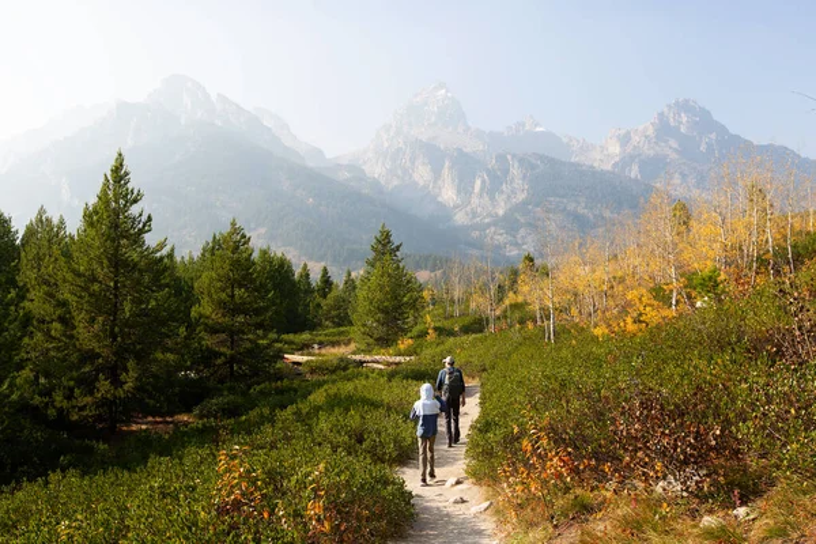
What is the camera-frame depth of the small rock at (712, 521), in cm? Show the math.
Opposite edges: (699, 524), (725, 523)
Physical span across the view ≈ 25.2 cm
Span in the image = √((725 - 699)² + (524 - 523)²) = 26 px
Focal length ≈ 440 px
Distance from the camera = focal length × physical span / span in the image = 440 × 25.2 / 26 = 426.5 cm
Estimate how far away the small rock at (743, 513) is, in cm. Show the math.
Opposite edges: (733, 515), (757, 511)
Physical span across the view ≈ 24.9 cm
Span in the image = √((757 - 733)² + (515 - 511)²) = 24 px
Distance from the camera = focal length × physical span / span in the image = 440 × 24.9 / 24 = 456.5 cm
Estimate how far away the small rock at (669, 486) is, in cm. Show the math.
Opposite edges: (655, 487), (683, 487)
Physical span across the view ≈ 32.9 cm
Span in the image = 683 - 655 = 28 px
Distance from the camera = focal length × physical span / span in the image = 440 × 32.9 / 28 = 517.0 cm
